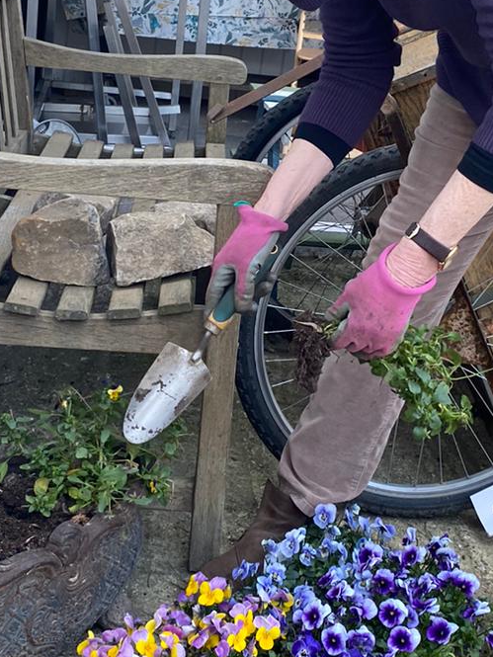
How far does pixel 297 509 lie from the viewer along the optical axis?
226 centimetres

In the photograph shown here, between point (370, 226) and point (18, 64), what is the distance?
108 cm

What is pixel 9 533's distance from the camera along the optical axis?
1964 mm

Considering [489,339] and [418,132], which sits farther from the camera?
[489,339]

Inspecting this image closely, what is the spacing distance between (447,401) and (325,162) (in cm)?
49

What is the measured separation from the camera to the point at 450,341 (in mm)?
2211

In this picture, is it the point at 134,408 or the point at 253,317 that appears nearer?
the point at 134,408

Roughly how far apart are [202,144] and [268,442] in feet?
3.61

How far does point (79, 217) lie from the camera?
2.29 m

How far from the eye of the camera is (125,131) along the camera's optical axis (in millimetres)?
4171

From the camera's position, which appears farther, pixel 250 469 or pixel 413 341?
pixel 250 469

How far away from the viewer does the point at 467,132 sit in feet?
6.91

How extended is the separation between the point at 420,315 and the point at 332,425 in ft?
0.90

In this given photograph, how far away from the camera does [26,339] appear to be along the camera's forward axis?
6.99 feet

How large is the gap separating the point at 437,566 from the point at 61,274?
92 centimetres

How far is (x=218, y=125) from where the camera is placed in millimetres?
3209

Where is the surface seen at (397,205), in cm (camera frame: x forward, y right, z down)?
(217, 29, -24)

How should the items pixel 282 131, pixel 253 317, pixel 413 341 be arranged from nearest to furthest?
pixel 413 341, pixel 253 317, pixel 282 131

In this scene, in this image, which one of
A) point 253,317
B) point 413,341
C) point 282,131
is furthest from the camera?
point 282,131

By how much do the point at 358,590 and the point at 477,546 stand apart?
0.74 m

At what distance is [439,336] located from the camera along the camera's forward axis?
200cm

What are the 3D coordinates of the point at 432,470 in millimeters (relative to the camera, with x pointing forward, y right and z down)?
(2911, 475, 362)

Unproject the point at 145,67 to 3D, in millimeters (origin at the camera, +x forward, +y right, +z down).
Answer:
(3086, -275, -714)
